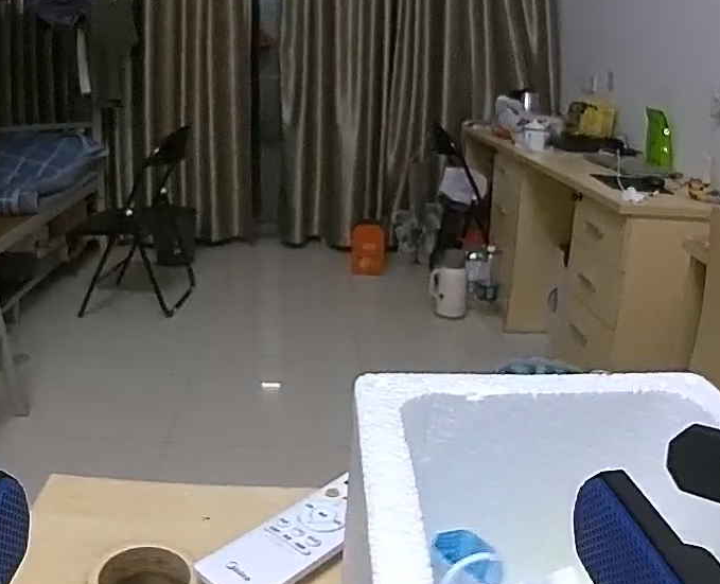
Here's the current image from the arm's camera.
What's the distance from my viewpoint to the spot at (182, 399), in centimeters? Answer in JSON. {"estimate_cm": 201.6}
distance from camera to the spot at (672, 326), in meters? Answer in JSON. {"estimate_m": 1.652}
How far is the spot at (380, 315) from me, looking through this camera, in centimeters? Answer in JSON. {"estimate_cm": 275.0}
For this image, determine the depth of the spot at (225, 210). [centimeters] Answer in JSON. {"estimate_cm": 356.0}
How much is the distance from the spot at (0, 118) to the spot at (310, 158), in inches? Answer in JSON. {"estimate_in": 72.6}
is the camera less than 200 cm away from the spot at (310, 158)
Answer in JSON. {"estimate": false}
